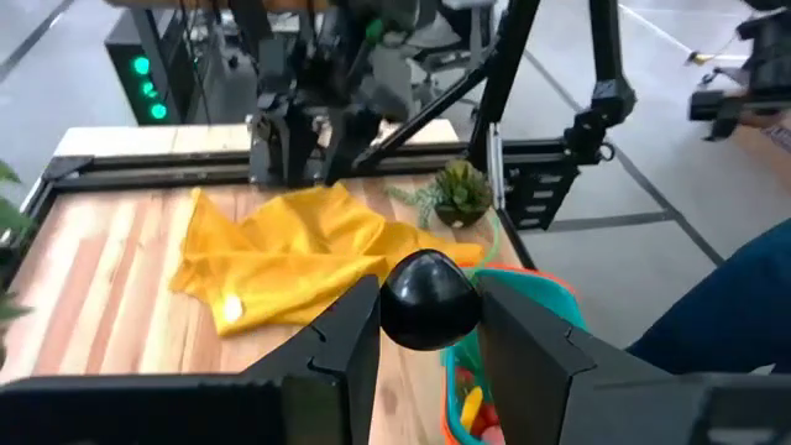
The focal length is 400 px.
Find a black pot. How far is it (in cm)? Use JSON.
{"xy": [457, 218], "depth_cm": 65.3}
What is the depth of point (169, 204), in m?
0.657
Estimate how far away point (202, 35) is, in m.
2.510
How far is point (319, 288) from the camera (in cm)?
54.9
